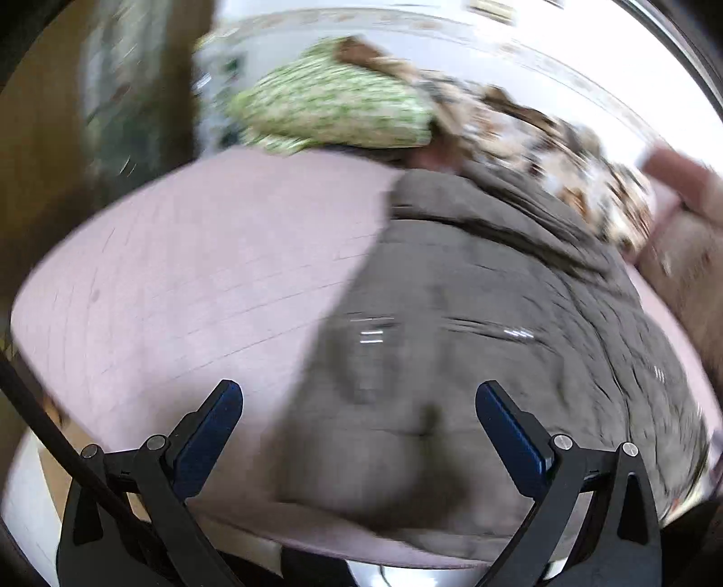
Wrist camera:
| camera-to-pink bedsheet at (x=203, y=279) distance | 23 centimeters |
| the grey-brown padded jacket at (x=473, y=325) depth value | 20 centimeters |
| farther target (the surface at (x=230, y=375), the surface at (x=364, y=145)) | the surface at (x=364, y=145) |
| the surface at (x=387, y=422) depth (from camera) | 14 centimeters |
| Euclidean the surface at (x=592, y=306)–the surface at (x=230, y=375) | 40 centimeters |
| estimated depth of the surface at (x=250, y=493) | 11 centimeters |
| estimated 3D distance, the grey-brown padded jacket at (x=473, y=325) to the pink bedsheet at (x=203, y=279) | 24 centimeters |
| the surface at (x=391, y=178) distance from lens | 59 centimeters |
